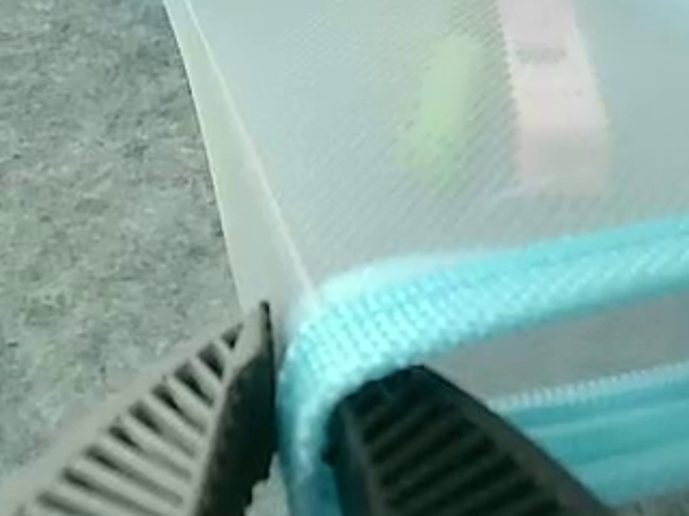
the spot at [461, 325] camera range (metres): 0.112
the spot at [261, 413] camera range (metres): 0.120
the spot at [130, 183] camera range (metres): 0.243
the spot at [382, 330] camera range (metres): 0.112
